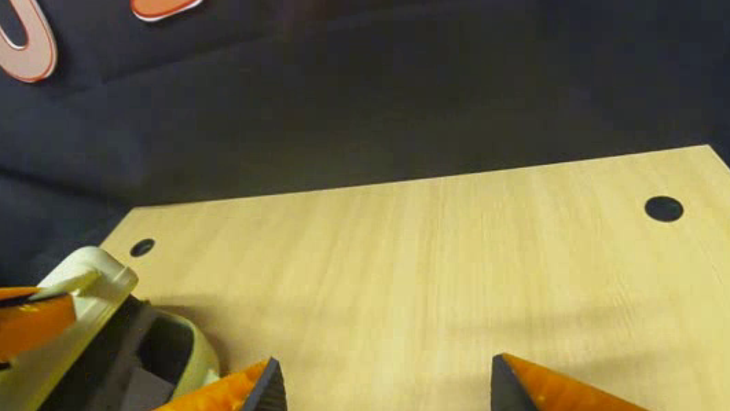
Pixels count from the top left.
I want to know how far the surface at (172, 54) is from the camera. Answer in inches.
20.9
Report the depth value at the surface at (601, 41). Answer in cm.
45.4
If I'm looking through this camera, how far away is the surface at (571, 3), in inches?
16.6
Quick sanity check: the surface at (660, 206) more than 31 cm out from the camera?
yes
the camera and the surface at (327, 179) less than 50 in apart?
yes
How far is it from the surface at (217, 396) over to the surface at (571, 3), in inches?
20.8
